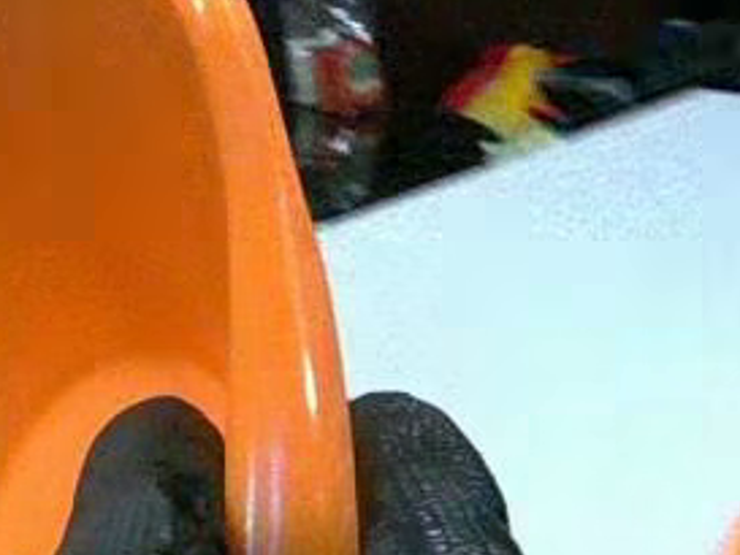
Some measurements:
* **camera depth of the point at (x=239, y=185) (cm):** 8.5
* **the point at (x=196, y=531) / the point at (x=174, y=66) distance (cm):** 5.0
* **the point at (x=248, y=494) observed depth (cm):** 7.2
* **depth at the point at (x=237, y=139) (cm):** 8.7
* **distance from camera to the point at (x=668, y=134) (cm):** 90.7
